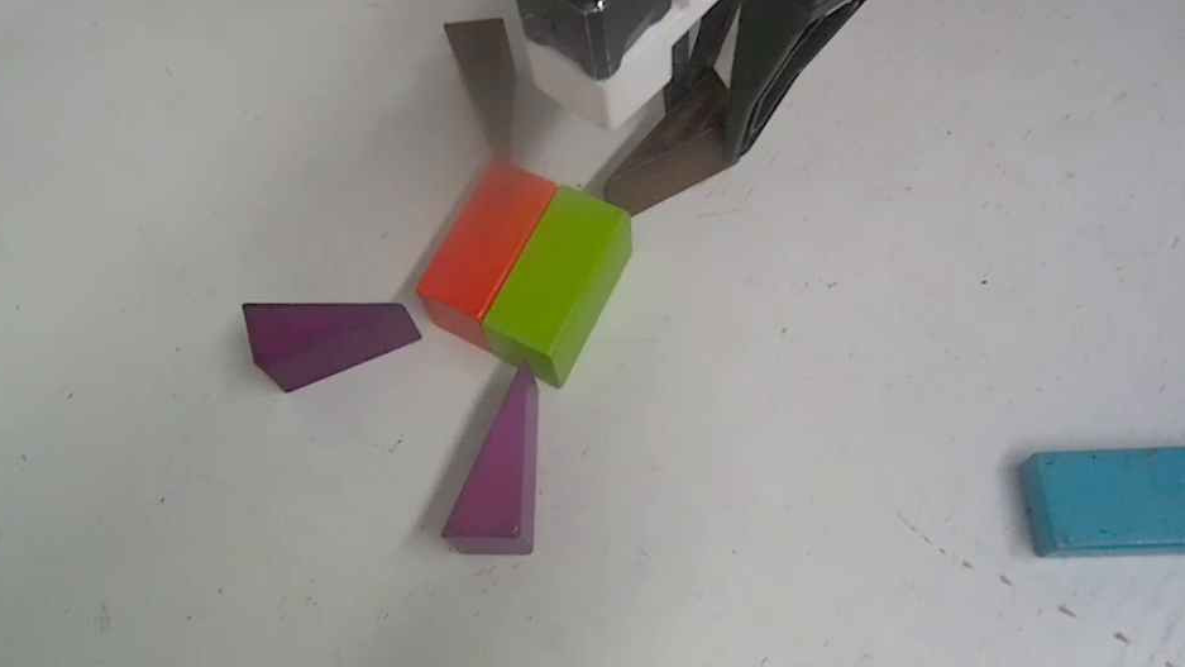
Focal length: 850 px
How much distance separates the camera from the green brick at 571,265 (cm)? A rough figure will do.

31cm.

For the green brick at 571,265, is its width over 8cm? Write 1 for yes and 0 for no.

0

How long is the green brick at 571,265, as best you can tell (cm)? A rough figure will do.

6cm.

